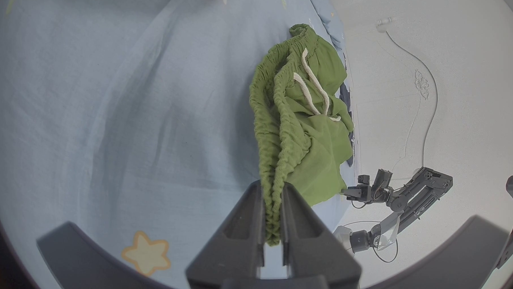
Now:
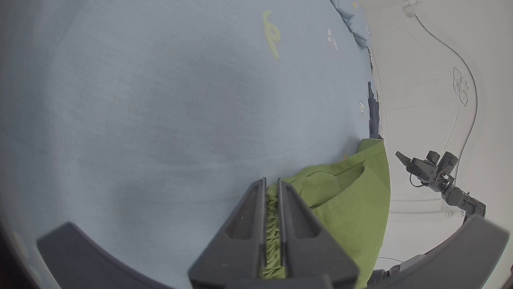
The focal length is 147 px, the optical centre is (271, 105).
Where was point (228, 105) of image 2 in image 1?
[272, 8]
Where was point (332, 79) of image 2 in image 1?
hidden
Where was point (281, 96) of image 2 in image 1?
[286, 20]
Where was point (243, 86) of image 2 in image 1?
[276, 8]
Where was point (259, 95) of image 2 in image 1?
[280, 14]
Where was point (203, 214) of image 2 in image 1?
[264, 24]
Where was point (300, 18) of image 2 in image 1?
[294, 4]
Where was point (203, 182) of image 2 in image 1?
[266, 18]
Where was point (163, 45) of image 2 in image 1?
out of view
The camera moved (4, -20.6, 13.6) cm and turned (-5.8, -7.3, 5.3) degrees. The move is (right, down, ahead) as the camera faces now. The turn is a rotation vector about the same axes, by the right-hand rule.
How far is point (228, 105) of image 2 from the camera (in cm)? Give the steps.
In image 1: (272, 8)
Lens distortion: too large to triangulate
Depth by eye ≈ 8.8 cm
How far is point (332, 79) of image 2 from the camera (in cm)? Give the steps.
In image 1: hidden, so can't triangulate
Depth by eye ≈ 23.1 cm
